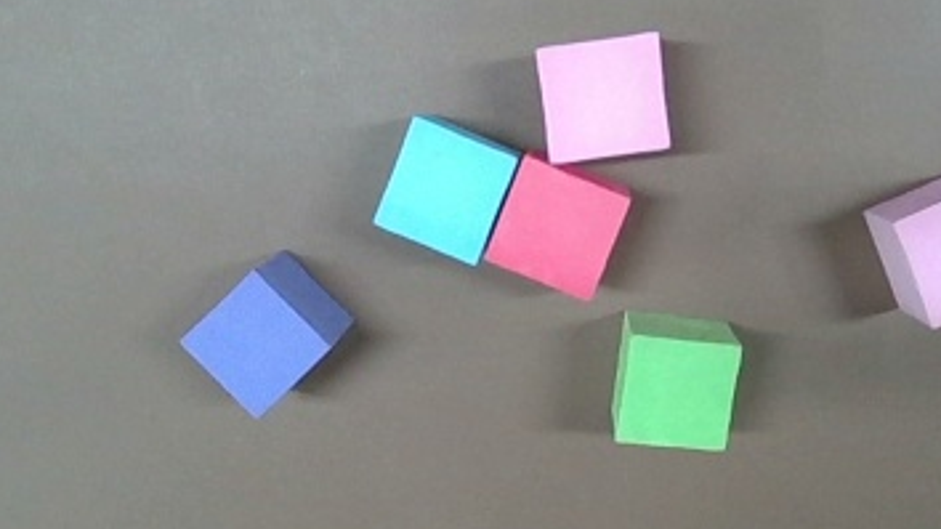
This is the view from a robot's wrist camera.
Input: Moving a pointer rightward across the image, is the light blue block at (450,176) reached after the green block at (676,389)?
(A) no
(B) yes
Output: A
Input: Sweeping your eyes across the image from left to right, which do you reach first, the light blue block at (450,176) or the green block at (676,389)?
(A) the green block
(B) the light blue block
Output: B
